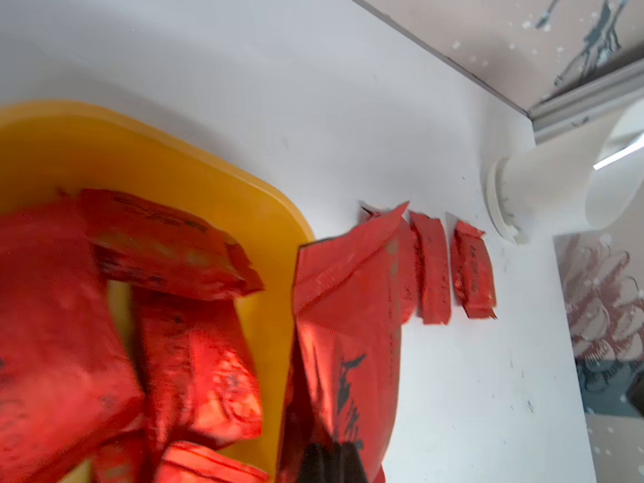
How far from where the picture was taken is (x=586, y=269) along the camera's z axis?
0.660 metres

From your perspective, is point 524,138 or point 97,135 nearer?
point 97,135

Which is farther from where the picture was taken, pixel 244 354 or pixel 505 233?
pixel 505 233

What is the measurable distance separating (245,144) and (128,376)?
16.6cm

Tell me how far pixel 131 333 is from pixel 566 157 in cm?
46.2

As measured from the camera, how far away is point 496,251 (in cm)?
49.4

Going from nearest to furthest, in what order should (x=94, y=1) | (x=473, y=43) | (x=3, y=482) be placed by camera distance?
(x=3, y=482)
(x=94, y=1)
(x=473, y=43)

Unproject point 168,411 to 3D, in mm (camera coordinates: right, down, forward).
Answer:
(-71, 74, 175)

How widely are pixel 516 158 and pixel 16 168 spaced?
51.3 cm

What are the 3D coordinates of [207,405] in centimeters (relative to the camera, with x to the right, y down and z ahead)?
(-5.6, 7.6, 18.6)

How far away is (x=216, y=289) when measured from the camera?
0.188 metres

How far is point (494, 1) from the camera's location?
488mm

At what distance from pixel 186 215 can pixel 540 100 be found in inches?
29.65

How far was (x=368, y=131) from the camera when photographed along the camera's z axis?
367 millimetres

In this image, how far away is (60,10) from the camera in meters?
0.213

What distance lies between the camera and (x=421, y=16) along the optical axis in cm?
48.4

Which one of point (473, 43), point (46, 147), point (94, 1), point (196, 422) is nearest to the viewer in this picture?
point (46, 147)

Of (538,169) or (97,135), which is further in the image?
(538,169)

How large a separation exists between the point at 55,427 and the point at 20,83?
0.159 meters

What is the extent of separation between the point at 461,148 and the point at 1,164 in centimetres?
46.0

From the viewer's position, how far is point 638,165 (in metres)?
0.450

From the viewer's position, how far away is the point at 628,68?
602 mm

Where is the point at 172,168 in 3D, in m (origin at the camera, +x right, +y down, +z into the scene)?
(-0.070, -0.032, 0.180)
